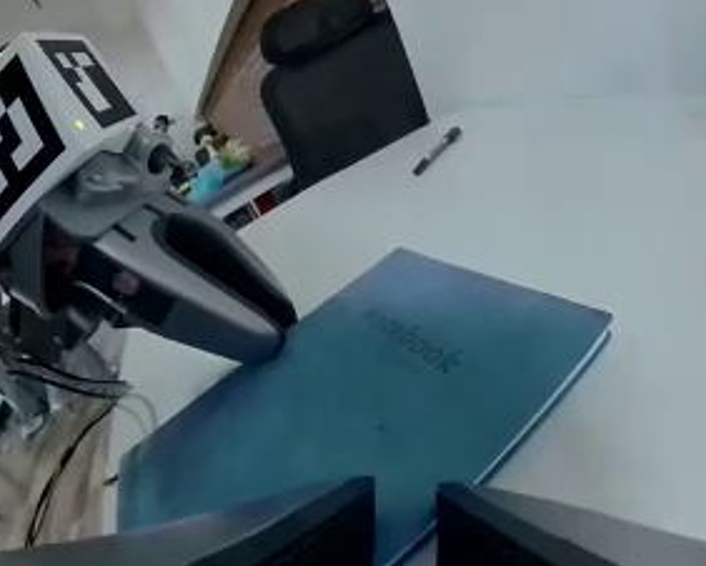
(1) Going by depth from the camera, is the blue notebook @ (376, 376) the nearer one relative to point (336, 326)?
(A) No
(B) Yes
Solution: (B) Yes
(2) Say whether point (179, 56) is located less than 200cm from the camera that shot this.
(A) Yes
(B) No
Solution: (B) No
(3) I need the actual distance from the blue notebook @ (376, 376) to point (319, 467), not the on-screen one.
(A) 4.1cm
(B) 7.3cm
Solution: (A) 4.1cm
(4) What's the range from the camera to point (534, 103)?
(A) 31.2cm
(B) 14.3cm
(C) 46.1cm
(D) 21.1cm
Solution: (C) 46.1cm
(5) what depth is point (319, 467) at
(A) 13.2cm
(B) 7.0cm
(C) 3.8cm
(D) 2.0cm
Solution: (A) 13.2cm
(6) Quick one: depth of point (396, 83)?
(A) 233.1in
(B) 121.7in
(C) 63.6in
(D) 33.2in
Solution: (D) 33.2in
